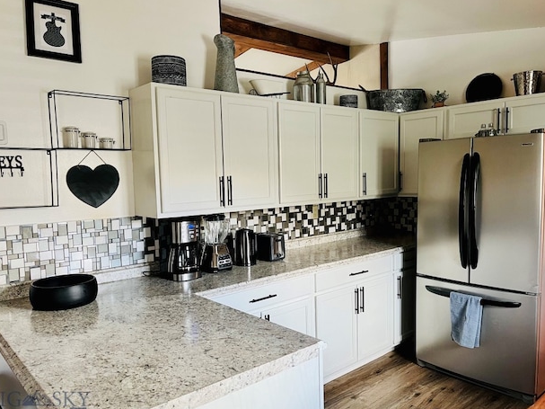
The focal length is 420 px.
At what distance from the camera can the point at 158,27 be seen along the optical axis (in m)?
2.62

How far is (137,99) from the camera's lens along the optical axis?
96.4 inches

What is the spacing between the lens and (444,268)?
2987mm

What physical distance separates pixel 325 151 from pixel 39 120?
76.4 inches

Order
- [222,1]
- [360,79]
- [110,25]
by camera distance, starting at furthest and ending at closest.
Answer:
[360,79] > [222,1] > [110,25]

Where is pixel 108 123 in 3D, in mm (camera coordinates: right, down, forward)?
(-964, -474, 2451)

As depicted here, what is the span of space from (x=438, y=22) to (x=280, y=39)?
128cm

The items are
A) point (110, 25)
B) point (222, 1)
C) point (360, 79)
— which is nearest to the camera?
point (110, 25)

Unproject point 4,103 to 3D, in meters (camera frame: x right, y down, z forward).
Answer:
(-1.36, -0.51, 2.11)

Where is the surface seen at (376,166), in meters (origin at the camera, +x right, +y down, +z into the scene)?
(0.91, -0.33, 3.66)

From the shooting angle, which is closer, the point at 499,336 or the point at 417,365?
the point at 499,336

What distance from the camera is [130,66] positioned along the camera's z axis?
8.27ft

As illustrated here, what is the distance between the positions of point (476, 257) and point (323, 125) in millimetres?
1418

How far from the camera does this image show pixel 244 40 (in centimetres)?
331

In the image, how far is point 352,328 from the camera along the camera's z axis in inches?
121

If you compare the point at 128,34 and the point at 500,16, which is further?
the point at 500,16

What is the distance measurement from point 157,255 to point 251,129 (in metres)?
1.02

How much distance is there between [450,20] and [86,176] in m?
2.94

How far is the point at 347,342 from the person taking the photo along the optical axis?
303 centimetres

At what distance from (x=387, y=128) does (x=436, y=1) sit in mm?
1089

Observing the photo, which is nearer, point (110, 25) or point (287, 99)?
point (110, 25)

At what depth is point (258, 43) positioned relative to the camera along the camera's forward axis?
3.42 meters

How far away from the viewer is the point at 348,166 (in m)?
3.42
